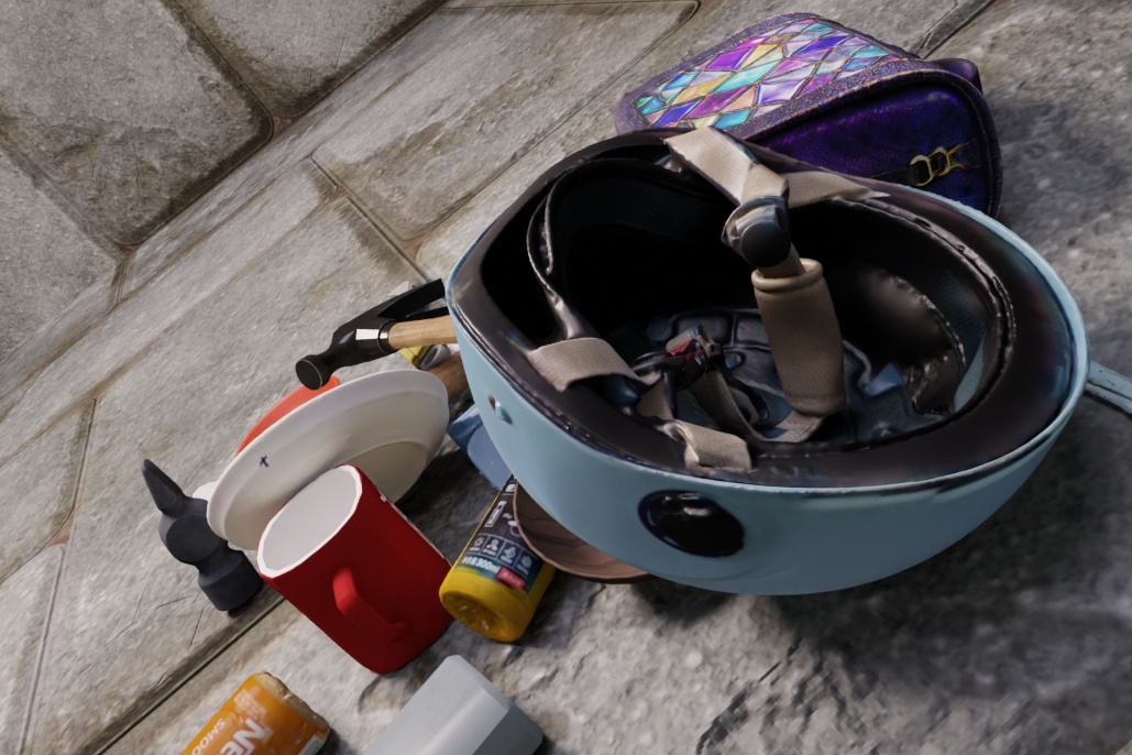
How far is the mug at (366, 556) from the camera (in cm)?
60.3
